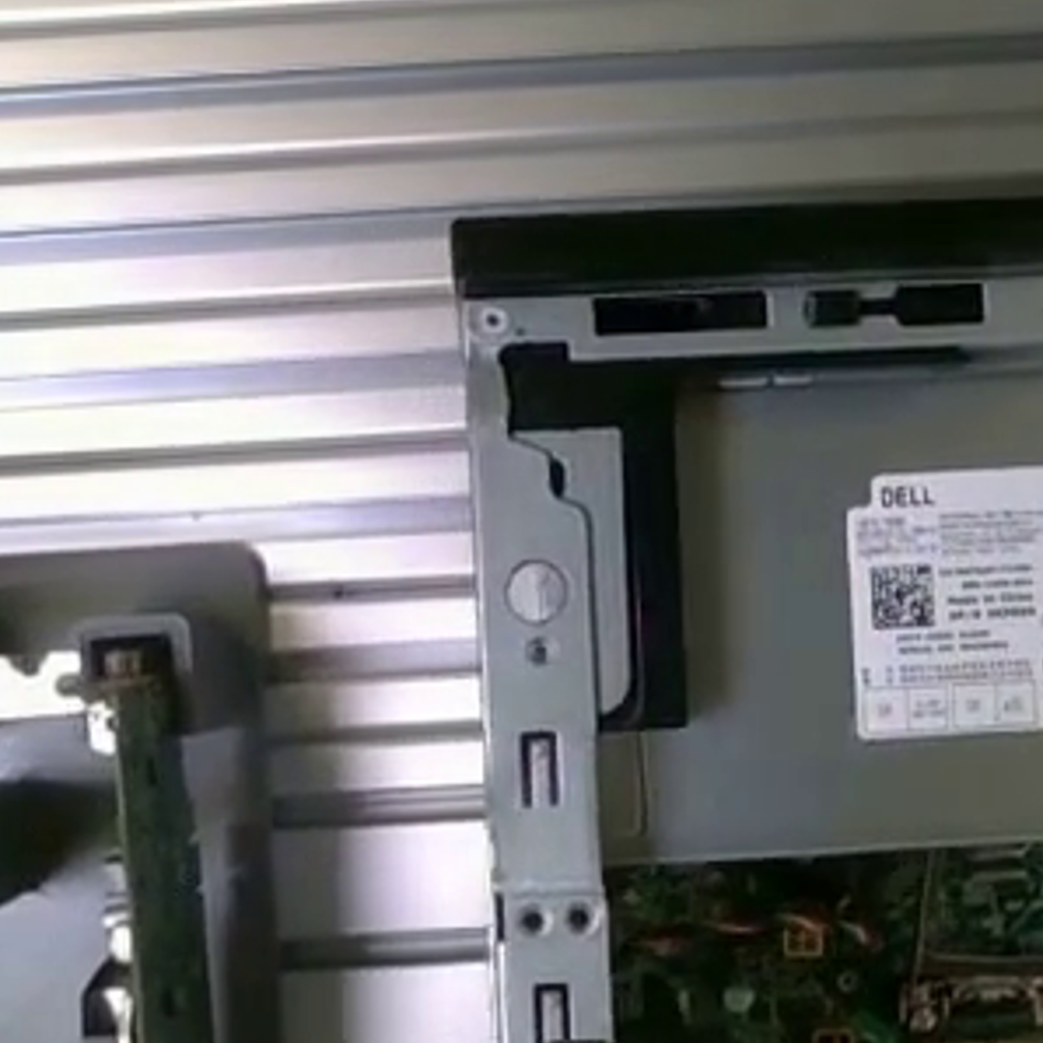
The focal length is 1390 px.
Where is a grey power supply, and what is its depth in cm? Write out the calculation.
Location: (1037, 610)
Opposite edges: (987, 371), (1016, 836)
Apparent size = √((1016 - 987)² + (836 - 371)²) = 466 px
True size ≈ 7.6 cm
Depth = focal length · true size / apparent size = 1390 · 7.6 / 466 = 22.7 cm
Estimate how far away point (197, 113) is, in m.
0.375
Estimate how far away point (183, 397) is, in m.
0.377
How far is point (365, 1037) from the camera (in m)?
0.380
